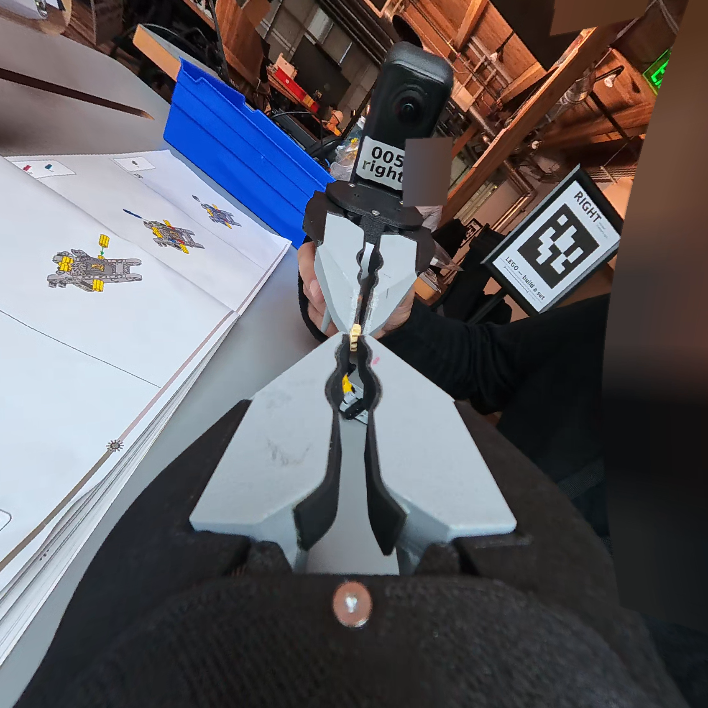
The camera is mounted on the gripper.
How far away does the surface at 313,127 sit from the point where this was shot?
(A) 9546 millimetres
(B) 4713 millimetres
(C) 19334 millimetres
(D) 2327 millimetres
B
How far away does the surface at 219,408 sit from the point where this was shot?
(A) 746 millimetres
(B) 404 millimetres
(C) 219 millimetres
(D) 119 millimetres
C
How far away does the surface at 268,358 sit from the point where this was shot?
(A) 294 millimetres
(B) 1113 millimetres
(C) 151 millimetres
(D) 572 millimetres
A
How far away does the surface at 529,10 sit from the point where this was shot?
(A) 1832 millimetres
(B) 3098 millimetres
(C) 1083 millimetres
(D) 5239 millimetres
B
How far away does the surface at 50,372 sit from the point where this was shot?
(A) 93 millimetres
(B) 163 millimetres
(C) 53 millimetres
B
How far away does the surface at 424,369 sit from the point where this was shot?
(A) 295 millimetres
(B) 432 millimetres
B
